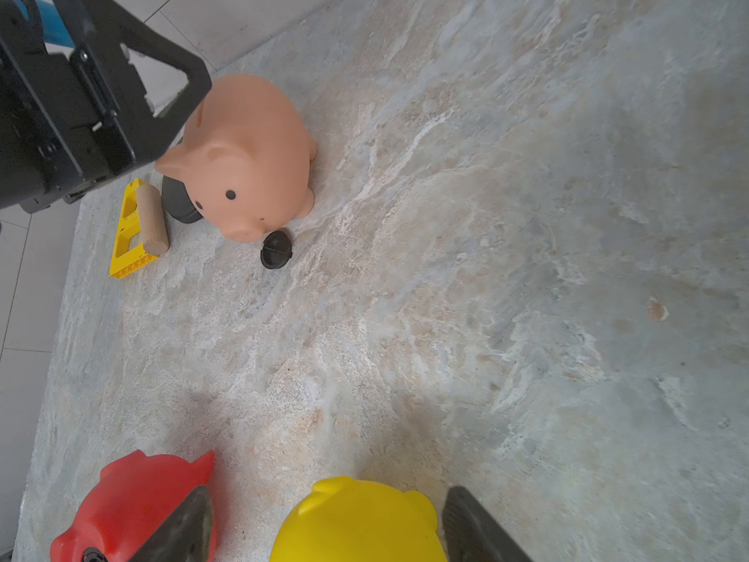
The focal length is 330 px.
Which vertical direction in the image is the red piggy bank from the wooden cylinder? Answer up or down. Return JSON. Answer: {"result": "down"}
Taking the red piggy bank as the reference, is the wooden cylinder closer or farther from the camera's point of view? Return JSON. Answer: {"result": "farther"}
As seen in the picture, which way should the gripper move horizontally to make room between itself and the black round-based stand @ [278, 246]? Return JSON. Answer: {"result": "right"}
which direction does the black round-based stand @ [278, 246] need to be dragged to reach the red piggy bank, right or left? Return JSON. Answer: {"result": "left"}
is the wooden cylinder right of the gripper? Return JSON. Answer: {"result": false}
On the screen, which way vertically is the black round-based stand @ [278, 246] from the red piggy bank? Up or down? Return JSON. Answer: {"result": "up"}
